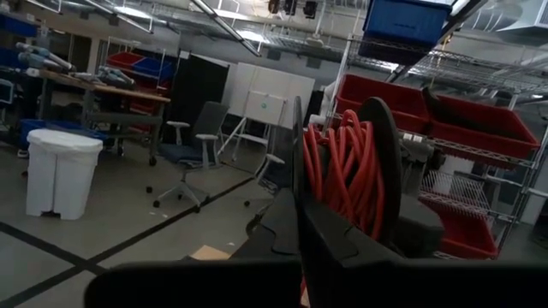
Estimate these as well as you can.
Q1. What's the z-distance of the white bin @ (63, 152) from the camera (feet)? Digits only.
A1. 6.4

